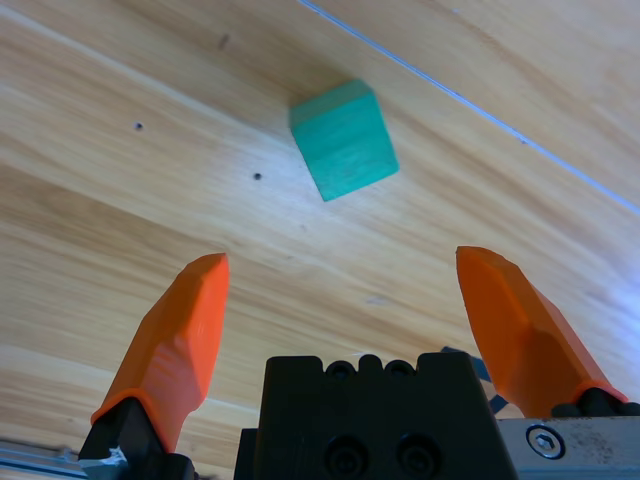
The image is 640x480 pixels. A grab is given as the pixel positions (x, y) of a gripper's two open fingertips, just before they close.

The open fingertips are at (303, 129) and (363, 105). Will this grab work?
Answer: No

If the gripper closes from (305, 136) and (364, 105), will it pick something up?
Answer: No

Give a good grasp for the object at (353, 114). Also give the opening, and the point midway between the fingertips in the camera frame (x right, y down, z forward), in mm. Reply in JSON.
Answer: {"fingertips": [[284, 156], [396, 108]], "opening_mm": 63, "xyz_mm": [11, -58, 206]}

